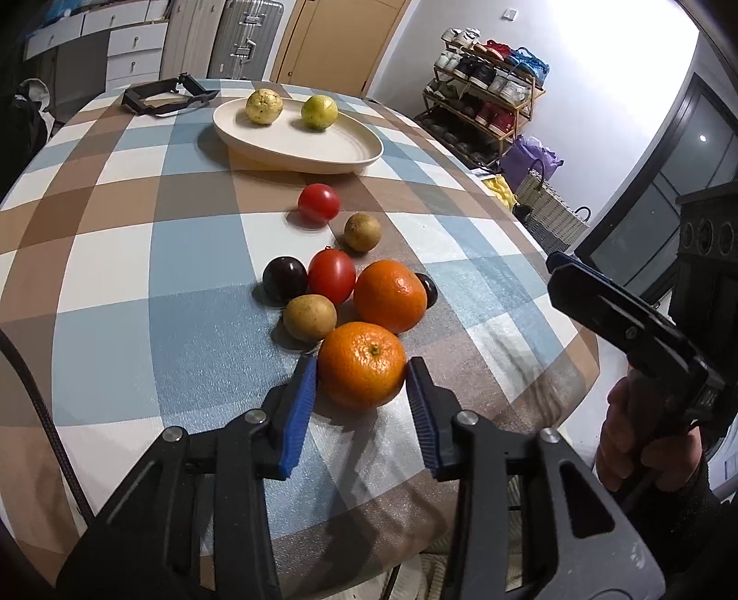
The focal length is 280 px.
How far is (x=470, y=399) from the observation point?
0.16 meters

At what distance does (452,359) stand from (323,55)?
260.3 cm

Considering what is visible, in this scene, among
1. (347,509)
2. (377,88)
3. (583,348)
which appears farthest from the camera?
(377,88)

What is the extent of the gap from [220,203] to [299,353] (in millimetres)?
133

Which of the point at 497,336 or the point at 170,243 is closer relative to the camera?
the point at 170,243

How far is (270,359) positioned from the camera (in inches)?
5.32

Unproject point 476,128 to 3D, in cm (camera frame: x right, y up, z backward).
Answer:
(76.9, 108.3, -157.6)

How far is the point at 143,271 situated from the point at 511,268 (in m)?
0.34

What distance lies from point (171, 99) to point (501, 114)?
1.61 metres

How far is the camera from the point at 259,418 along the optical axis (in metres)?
0.07

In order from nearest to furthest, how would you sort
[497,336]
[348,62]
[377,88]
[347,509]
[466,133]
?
[347,509]
[497,336]
[466,133]
[348,62]
[377,88]

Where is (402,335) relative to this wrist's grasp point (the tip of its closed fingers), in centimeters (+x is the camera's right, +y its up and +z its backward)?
(2.6, 0.6, -4.5)

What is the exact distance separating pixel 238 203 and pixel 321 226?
0.07 meters

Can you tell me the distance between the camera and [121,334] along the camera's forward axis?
0.11 m

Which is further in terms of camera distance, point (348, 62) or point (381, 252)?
point (348, 62)

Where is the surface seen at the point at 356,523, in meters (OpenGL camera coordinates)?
(-0.003, -0.106, -0.097)

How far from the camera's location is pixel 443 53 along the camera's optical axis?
4.235 ft

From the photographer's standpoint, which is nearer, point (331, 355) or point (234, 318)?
point (331, 355)

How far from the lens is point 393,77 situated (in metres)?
2.07

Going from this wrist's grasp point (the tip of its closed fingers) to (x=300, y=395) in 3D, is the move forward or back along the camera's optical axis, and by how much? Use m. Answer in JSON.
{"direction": "back", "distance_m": 0.041}

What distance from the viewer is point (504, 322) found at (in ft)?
0.74

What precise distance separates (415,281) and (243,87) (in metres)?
0.51

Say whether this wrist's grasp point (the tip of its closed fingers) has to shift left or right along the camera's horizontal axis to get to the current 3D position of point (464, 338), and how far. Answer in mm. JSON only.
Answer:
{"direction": "right", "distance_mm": 75}

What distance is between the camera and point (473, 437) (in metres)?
0.07

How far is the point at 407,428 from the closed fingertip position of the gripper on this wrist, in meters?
0.05

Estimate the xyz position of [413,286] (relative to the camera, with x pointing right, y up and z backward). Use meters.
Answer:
(0.028, 0.002, -0.153)

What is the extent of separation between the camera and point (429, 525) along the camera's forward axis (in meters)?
0.10
